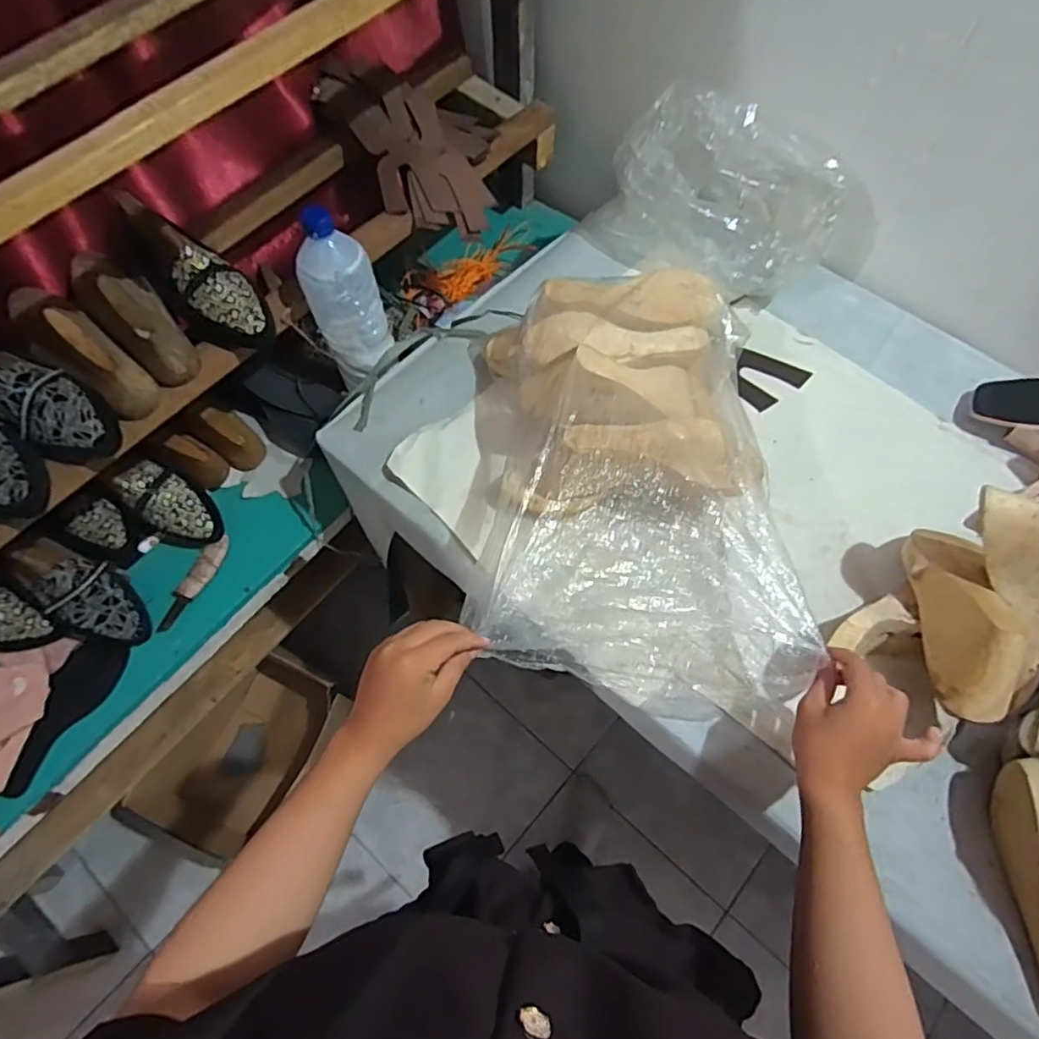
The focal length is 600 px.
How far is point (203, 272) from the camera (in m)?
0.669
